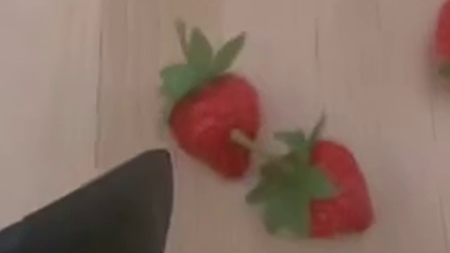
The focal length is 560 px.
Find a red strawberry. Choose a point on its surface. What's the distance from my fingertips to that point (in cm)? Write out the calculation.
Where the fingertips would meet: pixel (352, 187), depth ~ 10.9 cm
Red strawberry: pixel (310, 193), depth ~ 17.2 cm
Ahead = object depth - fingertip depth = 17.2 - 10.9 = 6.3 cm
Right of the fingertips ~ -0.7 cm
Down from the fingertips ~ 1.3 cm
Total distance = sqrt(ahead**2 + right**2 + down**2) = sqrt(6.3**2 + (-0.7)**2 + 1.3**2) = 6.5 cm
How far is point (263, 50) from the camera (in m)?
0.215
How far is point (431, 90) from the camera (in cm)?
20.9
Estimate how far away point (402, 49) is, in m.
0.213
